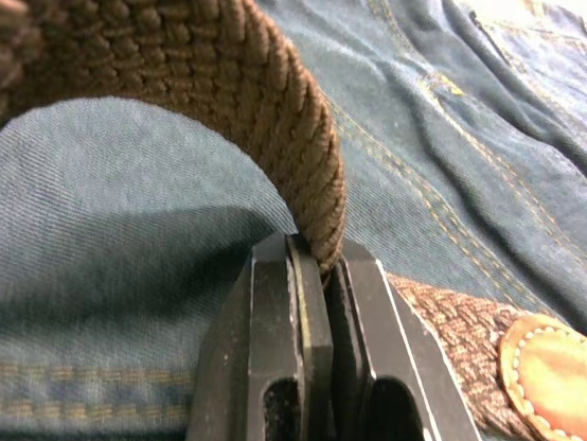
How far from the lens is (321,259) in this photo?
0.253 ft

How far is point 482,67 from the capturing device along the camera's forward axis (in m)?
0.227

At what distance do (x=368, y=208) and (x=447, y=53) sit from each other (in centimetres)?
13.7

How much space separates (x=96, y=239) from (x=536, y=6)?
40.0 cm

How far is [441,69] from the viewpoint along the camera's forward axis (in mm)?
216

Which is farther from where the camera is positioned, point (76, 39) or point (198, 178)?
point (198, 178)

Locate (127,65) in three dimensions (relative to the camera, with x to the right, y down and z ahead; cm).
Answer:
(-2.6, -2.4, 6.5)

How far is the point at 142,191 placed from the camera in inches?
4.31

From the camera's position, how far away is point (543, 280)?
0.467 ft

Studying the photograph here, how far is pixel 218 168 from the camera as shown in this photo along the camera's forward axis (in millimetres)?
124

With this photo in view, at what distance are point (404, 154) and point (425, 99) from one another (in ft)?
0.140

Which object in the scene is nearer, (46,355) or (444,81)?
(46,355)

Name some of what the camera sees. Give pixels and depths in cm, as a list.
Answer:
- braided belt (215, 70): 6.6 cm

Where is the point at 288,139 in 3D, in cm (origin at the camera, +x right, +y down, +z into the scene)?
(-0.1, -1.4, 7.2)

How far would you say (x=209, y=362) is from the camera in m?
0.061

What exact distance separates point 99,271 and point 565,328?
119 millimetres

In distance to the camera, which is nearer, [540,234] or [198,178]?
[198,178]

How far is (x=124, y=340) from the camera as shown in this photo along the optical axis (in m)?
0.083
